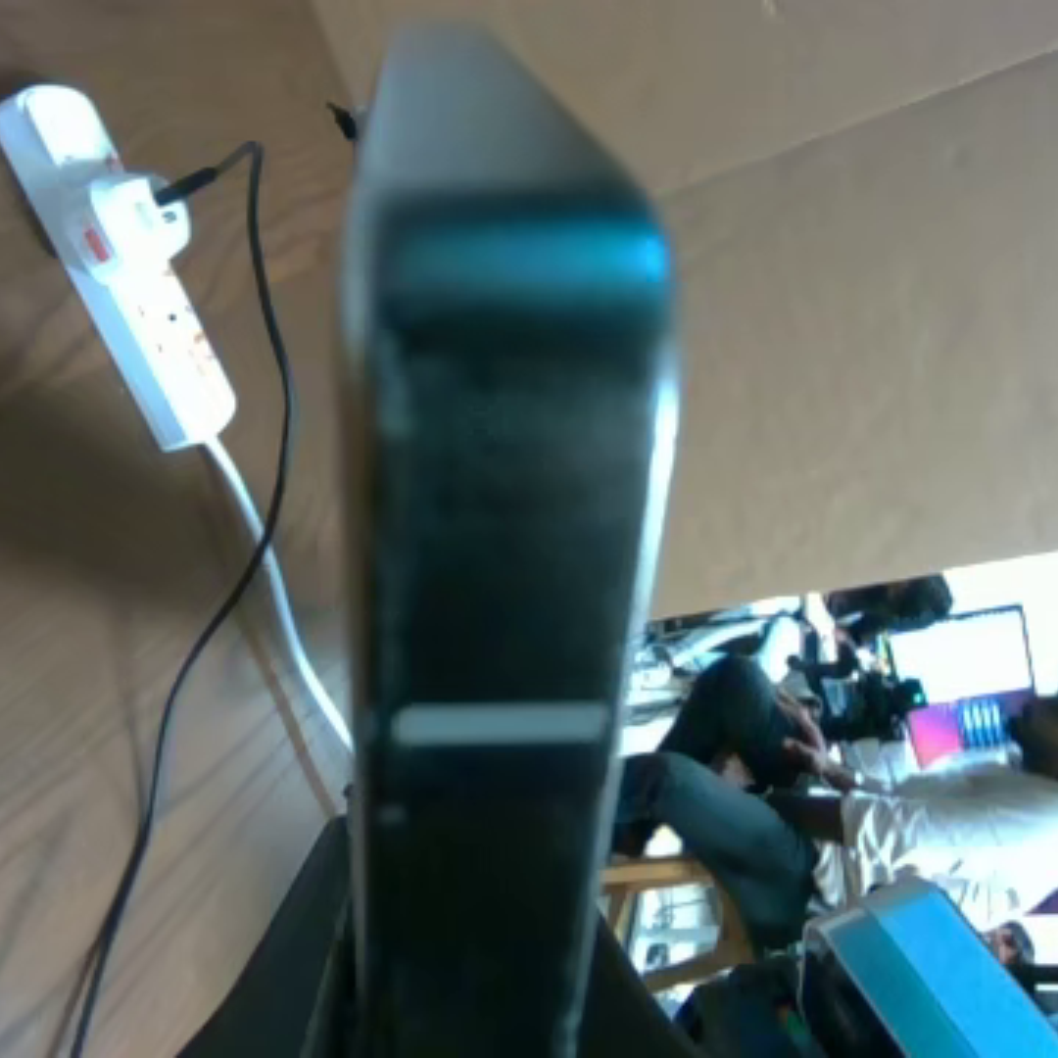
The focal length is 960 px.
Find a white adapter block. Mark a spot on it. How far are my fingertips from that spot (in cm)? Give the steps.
Where the fingertips would meet: pixel (455, 868), depth ≈ 9.5 cm
White adapter block: pixel (116, 233), depth ≈ 49.9 cm
Forward = object depth - fingertip depth = 49.9 - 9.5 = 40.4 cm
Right of the fingertips ≈ -18.2 cm
Down from the fingertips ≈ -18.9 cm
Total distance = √(forward² + right² + down²) = √(40.4² + (-18.2)² + (-18.9)²) = 48.2 cm
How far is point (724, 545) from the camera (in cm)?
93.9
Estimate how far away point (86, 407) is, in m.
0.52
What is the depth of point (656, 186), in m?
0.81
